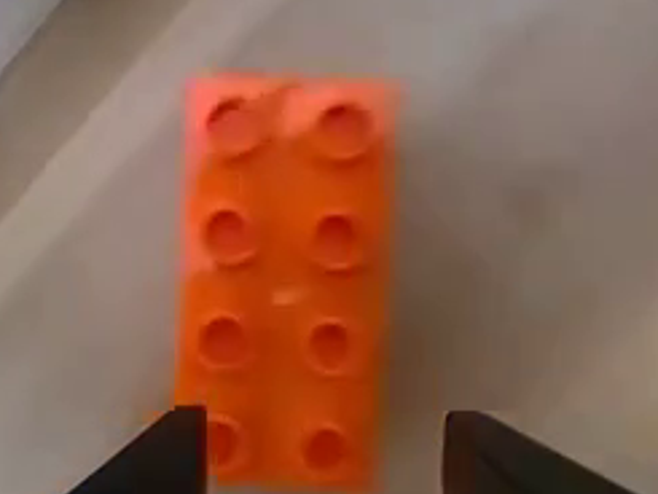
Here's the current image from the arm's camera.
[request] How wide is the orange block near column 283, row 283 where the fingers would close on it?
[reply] 3.1 cm.
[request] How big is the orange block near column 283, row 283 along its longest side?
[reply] 6.3 cm.
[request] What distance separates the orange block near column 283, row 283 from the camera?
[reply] 13.2 cm.
